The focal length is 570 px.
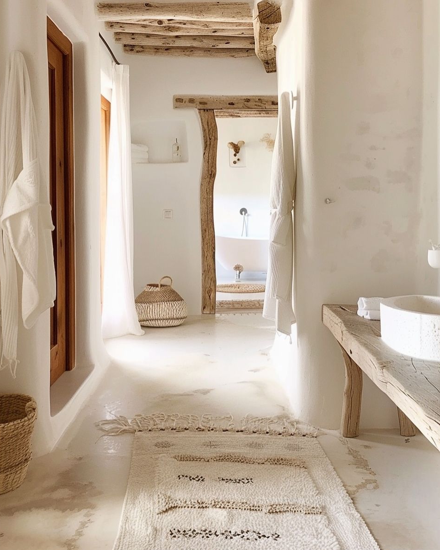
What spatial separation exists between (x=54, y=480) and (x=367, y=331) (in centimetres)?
131

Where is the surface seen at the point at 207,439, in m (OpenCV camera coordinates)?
(-0.05, 0.74, 2.59)

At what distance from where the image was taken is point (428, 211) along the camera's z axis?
2602 mm

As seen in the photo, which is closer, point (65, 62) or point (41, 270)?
point (41, 270)

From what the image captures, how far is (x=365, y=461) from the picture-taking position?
235 centimetres

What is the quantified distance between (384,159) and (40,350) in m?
1.78

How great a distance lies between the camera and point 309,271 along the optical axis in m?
2.73

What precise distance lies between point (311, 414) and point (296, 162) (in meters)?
1.25

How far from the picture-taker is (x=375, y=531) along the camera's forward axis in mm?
1837

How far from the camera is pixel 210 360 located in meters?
3.96

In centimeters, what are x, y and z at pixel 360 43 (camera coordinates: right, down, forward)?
(65, -107, 262)

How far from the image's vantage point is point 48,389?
8.24 ft

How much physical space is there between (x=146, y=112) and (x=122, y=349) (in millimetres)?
2459

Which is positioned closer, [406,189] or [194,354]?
[406,189]

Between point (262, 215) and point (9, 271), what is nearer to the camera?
point (9, 271)

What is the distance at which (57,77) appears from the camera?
3.16m

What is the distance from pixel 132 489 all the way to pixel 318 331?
112 centimetres

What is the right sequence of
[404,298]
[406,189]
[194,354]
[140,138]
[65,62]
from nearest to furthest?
[404,298] < [406,189] < [65,62] < [194,354] < [140,138]

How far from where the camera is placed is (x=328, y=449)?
248 cm

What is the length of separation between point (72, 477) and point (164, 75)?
4243mm

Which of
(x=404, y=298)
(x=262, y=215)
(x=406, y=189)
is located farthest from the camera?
(x=262, y=215)

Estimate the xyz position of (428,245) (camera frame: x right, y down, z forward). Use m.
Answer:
(0.96, -0.13, 2.63)

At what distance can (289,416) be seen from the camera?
2841mm
